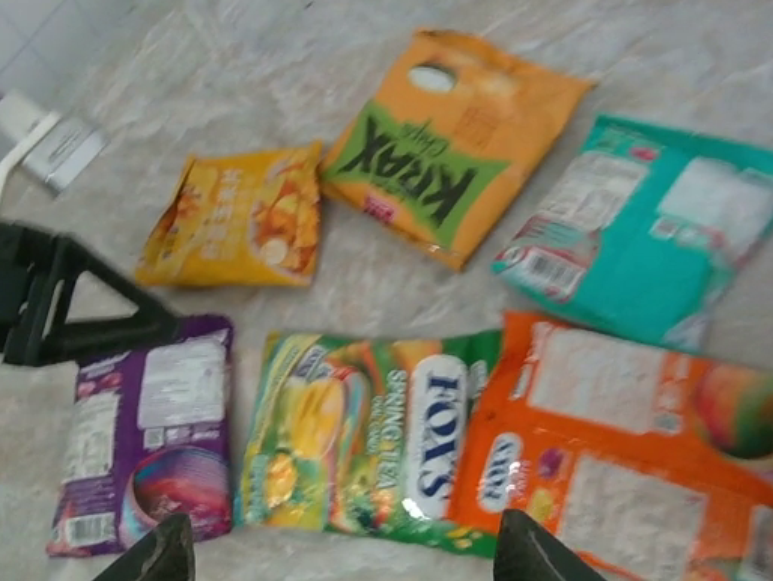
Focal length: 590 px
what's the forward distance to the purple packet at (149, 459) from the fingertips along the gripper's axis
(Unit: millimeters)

Approximately 235 millimeters.

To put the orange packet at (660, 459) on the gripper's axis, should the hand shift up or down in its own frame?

Down.

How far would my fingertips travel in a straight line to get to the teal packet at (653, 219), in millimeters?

Approximately 340 millimeters.

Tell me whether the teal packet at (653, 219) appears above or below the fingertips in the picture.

Above.

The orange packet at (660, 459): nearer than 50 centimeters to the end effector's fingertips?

Yes.

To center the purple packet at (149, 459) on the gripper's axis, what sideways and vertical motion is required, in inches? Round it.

Left by 5 inches; down by 7 inches.

